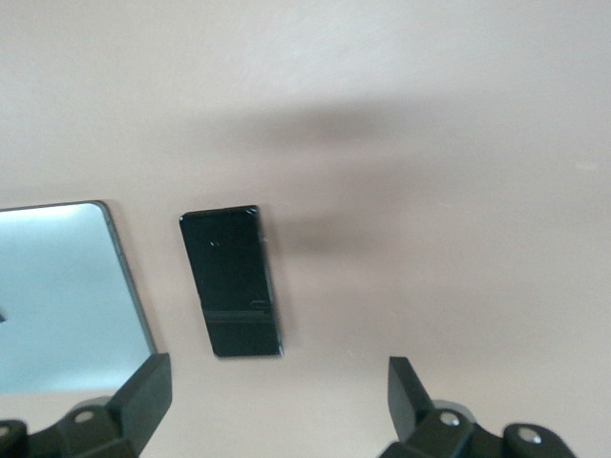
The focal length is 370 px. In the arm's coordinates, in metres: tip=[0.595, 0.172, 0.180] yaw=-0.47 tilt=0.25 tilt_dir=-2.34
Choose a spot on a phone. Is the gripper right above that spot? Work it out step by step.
Phone: at (223, 239)
Spot straight below the gripper: (308, 228)
Gap right in the image ≈ -0.076 m
Gap up in the image ≈ -0.008 m
Image right, in the arm's axes = (cos(yaw), sin(yaw)) = (cos(-0.47), sin(-0.47)) = (0.892, -0.453)
Image up, in the arm's axes = (-sin(yaw), cos(yaw)) = (0.453, 0.892)
Move = gap right × image right + gap up × image up = -0.076 × (0.892, -0.453) + (-0.008) × (0.453, 0.892) = (-0.071, 0.027) m
Target = tip + move = (0.595, 0.172) + (-0.071, 0.027) = (0.524, 0.199) m
Length of the move = √((-0.071)² + 0.027²) = 0.076 m
Lined up (within 0.02 m)? 0.076 ≥ 0.02, so no
